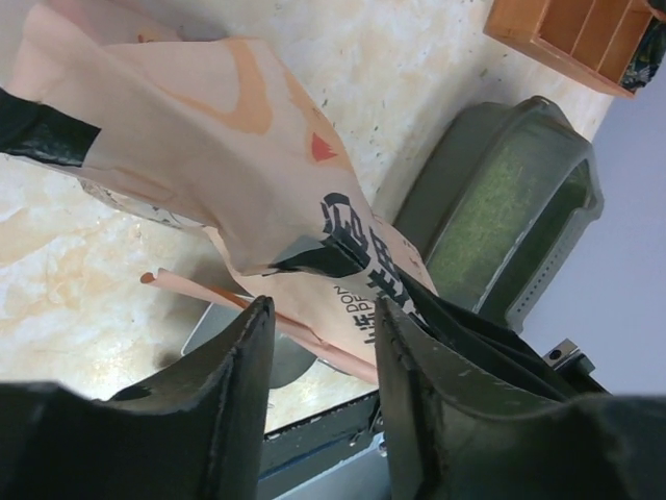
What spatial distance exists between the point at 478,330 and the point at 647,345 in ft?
2.365

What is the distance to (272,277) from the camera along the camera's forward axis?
228 millimetres

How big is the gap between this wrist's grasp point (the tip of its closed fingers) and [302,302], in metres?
0.084

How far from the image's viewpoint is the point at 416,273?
0.757ft

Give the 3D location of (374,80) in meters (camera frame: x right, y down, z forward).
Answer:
(0.032, -0.133, 0.354)

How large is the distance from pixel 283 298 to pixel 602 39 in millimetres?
484

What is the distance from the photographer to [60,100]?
4.43 inches

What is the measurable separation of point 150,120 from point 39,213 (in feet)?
0.516

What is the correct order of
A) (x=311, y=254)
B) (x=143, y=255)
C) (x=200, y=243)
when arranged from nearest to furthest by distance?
(x=311, y=254), (x=143, y=255), (x=200, y=243)

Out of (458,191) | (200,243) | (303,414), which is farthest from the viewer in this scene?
(303,414)

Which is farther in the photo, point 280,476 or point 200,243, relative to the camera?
point 280,476

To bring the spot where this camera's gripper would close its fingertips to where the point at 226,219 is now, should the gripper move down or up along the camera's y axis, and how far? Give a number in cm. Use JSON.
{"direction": "up", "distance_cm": 2.9}

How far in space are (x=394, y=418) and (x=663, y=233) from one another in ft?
2.694

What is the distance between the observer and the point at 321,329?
9.28 inches

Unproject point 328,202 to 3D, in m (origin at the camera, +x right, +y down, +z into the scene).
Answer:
(-0.002, -0.017, 0.159)

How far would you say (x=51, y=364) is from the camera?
0.924 feet

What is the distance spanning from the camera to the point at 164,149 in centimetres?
12.8

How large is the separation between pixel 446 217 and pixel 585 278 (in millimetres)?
563

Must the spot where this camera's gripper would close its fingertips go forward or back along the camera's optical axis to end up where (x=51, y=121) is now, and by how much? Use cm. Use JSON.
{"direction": "back", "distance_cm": 3.6}

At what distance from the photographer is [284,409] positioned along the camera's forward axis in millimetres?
491

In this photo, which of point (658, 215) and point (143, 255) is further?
point (658, 215)

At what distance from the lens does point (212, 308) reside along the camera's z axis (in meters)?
0.310

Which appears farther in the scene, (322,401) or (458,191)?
(322,401)

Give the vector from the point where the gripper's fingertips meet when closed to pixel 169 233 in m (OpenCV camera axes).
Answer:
(-0.106, -0.030, 0.146)

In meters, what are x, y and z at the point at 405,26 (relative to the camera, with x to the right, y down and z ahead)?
(0.056, -0.173, 0.348)

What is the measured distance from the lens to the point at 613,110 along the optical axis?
77.2 centimetres

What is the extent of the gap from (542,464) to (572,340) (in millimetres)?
915
